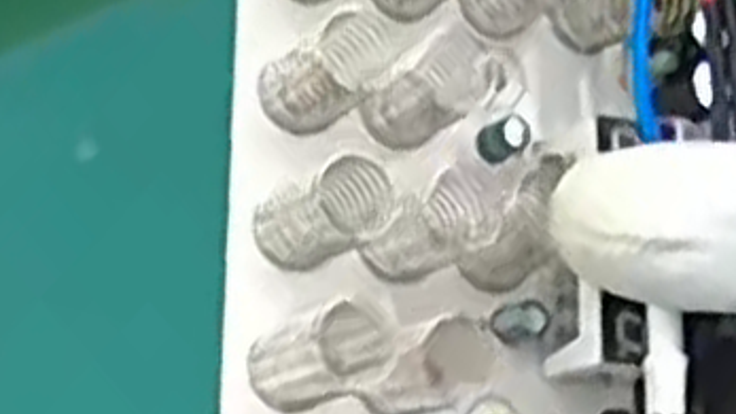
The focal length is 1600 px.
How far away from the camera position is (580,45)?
0.28 meters

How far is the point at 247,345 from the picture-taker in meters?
0.24

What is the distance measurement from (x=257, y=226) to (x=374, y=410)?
3.4cm

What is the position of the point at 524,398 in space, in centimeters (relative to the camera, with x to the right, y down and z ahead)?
(2.6, 3.1, 26.1)

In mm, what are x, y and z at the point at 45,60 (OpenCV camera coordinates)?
(-86, -39, 434)

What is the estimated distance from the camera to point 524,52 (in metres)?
0.28

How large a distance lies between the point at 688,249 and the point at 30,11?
29.5cm

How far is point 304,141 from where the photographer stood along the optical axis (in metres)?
0.25

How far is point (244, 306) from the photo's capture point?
0.25 meters

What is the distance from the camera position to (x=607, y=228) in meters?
0.24

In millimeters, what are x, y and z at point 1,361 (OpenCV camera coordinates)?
(-88, 37, 386)

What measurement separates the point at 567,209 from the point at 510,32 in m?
0.05

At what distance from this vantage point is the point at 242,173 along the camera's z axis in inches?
9.96

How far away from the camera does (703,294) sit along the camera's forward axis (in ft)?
0.78

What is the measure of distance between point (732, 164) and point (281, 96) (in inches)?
2.80

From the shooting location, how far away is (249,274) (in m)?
0.25
